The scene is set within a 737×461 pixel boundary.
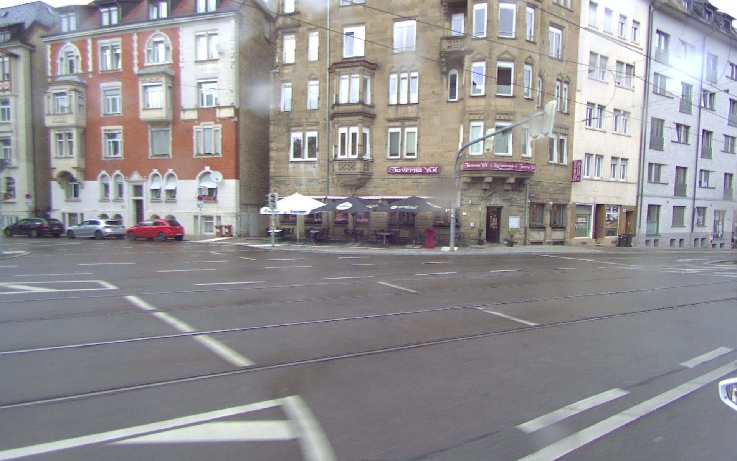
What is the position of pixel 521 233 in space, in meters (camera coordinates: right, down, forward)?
(10.11, -0.01, 25.40)

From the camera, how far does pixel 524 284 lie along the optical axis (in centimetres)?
960

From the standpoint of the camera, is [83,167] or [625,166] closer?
[625,166]

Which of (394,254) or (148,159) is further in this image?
(148,159)

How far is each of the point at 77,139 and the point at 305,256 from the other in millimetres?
29669

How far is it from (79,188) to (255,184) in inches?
635

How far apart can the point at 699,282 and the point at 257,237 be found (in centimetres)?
2364

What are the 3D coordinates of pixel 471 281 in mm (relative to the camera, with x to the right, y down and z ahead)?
(2632, 1213, 9878)

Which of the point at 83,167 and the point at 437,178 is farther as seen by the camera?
the point at 83,167

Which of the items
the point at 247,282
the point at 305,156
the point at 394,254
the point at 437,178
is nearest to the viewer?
the point at 247,282

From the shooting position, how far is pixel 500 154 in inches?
916

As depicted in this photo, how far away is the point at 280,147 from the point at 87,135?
60.6 feet

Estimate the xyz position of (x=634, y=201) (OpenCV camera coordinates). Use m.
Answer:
(21.81, -2.54, 31.34)

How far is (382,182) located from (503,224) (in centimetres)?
844

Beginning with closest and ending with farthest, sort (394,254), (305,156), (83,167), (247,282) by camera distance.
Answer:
1. (247,282)
2. (394,254)
3. (305,156)
4. (83,167)

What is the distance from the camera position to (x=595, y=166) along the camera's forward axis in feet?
96.6

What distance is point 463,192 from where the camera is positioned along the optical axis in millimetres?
24600

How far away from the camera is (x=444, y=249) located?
19156 millimetres

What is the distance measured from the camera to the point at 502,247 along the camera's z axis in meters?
22.2

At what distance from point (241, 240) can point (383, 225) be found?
9.33 m

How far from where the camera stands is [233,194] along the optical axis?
29.2m

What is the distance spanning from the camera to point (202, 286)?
7790 mm

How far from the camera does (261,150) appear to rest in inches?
1285
